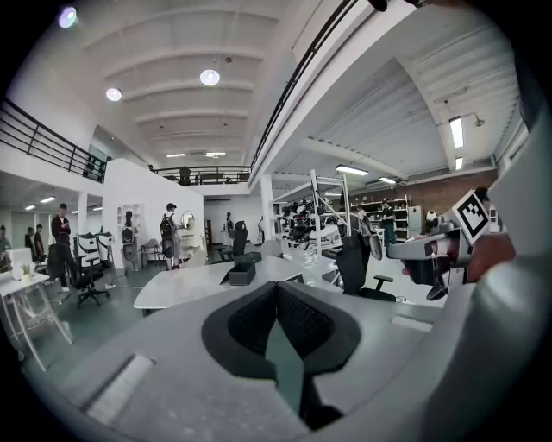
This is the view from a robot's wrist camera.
> Estimate the distance between the camera and pixel x=230, y=238.
6.06 metres
> Depth estimate for pixel x=290, y=104, please.
1.47 metres
> farther from camera: pixel x=235, y=287 than pixel x=260, y=211?
no
> What's the z-distance of pixel x=334, y=230 from the camera?
1.72 metres
> What's the range from the camera to pixel x=241, y=139?
7.13 metres
